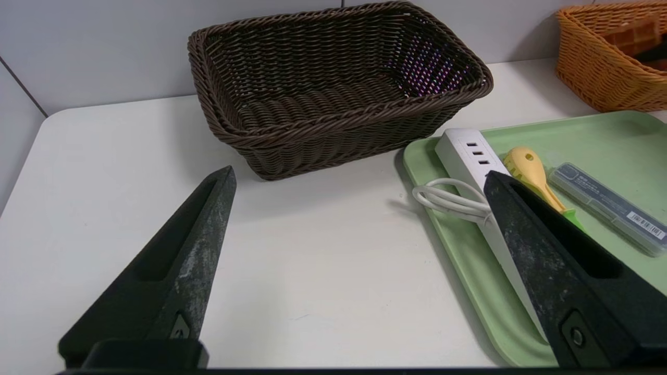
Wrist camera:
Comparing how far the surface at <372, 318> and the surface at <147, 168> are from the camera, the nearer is the surface at <372, 318>.
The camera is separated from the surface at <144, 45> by 16 inches.
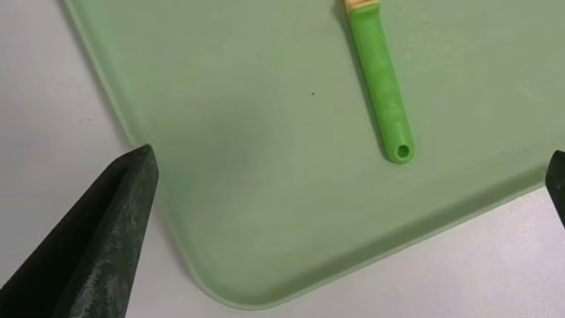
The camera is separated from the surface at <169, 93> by 10 inches.
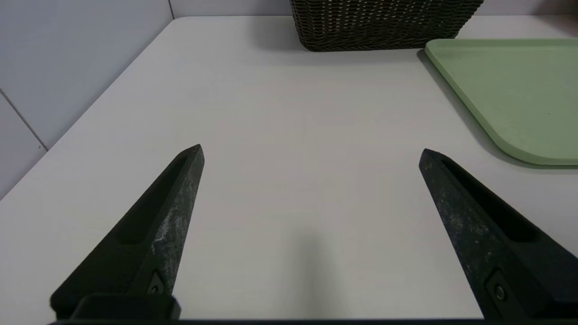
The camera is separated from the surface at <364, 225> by 8 inches.
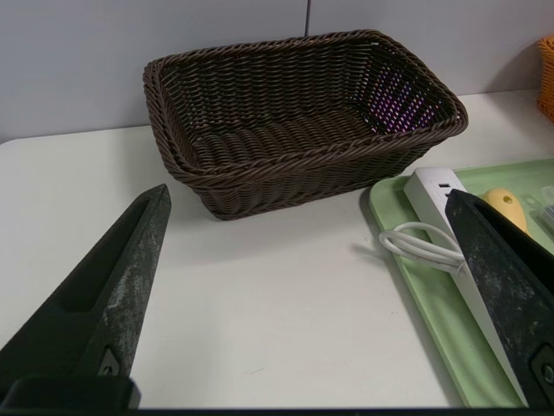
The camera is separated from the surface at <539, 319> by 3 inches.
